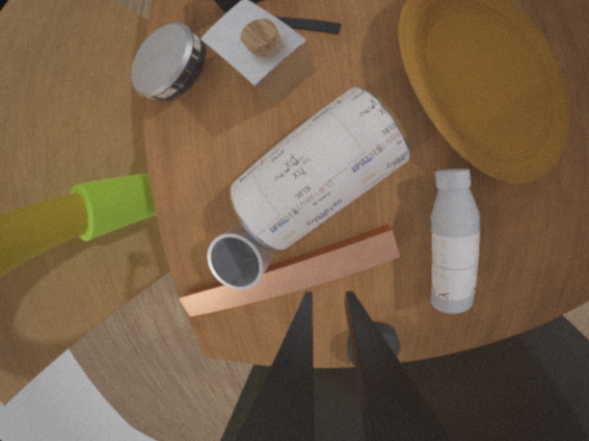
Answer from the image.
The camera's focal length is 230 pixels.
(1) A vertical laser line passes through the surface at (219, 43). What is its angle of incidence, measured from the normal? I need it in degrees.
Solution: 0 degrees
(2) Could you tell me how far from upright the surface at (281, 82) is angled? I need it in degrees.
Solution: 0 degrees
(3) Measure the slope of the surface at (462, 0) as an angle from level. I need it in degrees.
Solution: 40 degrees
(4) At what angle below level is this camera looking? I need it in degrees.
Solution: 73 degrees
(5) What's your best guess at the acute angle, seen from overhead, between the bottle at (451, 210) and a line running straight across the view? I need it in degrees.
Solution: 78 degrees
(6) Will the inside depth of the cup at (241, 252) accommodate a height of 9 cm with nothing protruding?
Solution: nope
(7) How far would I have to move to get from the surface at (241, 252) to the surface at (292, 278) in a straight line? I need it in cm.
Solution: 6 cm
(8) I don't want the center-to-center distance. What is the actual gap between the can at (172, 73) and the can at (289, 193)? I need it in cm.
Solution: 12 cm
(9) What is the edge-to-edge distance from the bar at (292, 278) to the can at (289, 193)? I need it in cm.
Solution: 2 cm
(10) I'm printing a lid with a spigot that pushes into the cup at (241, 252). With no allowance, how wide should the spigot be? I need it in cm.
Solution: 4 cm
